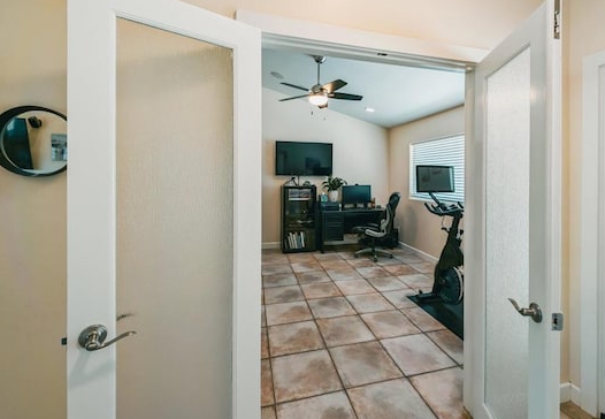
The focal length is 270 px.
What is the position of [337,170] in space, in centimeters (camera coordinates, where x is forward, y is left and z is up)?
(565, -79, 83)

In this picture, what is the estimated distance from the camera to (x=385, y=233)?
14.8 ft

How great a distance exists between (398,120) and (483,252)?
4230 mm

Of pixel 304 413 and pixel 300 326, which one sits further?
pixel 300 326

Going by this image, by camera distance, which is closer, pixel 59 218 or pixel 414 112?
pixel 59 218

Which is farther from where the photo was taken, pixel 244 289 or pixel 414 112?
pixel 414 112

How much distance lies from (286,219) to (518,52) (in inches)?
178

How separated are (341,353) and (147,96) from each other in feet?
6.99

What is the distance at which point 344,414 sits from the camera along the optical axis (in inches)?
63.4

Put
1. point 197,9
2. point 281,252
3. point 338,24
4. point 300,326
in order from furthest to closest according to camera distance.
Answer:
1. point 281,252
2. point 300,326
3. point 338,24
4. point 197,9

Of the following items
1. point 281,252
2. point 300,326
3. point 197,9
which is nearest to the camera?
point 197,9

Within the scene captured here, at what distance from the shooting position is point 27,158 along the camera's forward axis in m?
1.07

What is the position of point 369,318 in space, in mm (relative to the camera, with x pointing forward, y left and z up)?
(2711, -706, -1094)

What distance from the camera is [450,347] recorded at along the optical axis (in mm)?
2177

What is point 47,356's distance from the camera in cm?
114

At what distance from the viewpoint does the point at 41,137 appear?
1075mm

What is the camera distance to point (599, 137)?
1.33 m

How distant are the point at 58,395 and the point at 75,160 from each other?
0.95 meters

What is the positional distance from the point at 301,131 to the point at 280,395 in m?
4.61

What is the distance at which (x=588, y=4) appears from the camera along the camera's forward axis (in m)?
1.34

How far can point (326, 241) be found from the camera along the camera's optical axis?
5296 millimetres

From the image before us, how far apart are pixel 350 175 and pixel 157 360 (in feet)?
16.3

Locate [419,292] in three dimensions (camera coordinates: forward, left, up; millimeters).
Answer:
(3153, -1431, -999)
